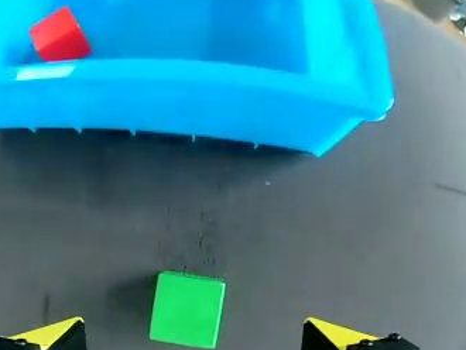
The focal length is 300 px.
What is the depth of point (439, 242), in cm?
15.6
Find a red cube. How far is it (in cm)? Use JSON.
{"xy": [58, 40], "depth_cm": 14.2}
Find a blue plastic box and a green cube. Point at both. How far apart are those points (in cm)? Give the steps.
Blue plastic box: pixel (228, 19), depth ≈ 17.4 cm
Green cube: pixel (187, 311), depth ≈ 12.4 cm
Difference in the image plane ≈ 18.1 cm
Depth difference = 17.4 - 12.4 = 5.0 cm
Distance = √(difference in the image plane² + depth difference²) = √(18.1² + 5.0²) = 18.8 cm
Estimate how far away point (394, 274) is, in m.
0.154
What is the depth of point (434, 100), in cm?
16.9
